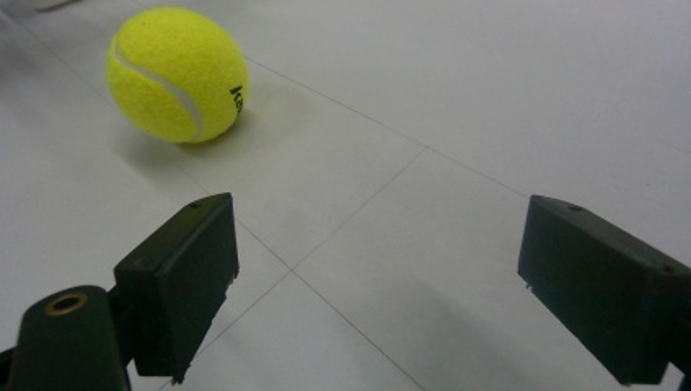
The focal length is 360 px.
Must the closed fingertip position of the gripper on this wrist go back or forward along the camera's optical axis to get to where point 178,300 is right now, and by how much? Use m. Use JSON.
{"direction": "back", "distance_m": 0.045}

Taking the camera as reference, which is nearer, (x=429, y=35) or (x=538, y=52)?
(x=538, y=52)

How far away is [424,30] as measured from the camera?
0.27 m

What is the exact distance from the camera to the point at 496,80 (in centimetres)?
21.6

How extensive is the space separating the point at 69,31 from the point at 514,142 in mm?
380

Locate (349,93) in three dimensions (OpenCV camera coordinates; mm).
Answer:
(3, -63, 219)

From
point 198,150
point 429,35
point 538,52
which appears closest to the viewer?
point 198,150

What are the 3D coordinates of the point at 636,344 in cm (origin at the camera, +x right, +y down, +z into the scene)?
(5.2, 2.7, 6.3)

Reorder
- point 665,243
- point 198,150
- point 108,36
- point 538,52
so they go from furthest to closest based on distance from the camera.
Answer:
point 108,36 > point 538,52 > point 198,150 > point 665,243

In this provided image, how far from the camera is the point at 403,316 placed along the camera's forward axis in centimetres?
12.8

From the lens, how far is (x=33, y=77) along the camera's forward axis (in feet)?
0.88

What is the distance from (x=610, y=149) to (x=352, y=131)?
12.9 cm

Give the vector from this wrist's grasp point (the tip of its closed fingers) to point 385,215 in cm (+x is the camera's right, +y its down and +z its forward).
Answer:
(0.9, 0.3, 4.6)

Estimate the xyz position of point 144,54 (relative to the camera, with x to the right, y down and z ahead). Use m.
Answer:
(-0.088, -0.062, 0.154)

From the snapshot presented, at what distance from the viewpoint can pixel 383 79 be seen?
227 mm

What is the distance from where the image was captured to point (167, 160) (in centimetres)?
19.4

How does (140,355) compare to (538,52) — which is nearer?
(140,355)

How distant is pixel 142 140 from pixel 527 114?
0.22m

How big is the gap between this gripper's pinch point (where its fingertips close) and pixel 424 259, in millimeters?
43

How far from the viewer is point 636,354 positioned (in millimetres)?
63

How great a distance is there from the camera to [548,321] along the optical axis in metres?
0.12

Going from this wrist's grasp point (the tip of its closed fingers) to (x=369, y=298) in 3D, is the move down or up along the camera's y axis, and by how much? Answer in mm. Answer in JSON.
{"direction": "down", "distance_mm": 33}

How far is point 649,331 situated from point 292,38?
0.27 m

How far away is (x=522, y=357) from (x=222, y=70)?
0.563 feet

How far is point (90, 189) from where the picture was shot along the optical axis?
0.18 metres

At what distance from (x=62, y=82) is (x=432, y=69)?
0.27 m

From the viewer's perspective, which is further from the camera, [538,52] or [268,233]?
[538,52]
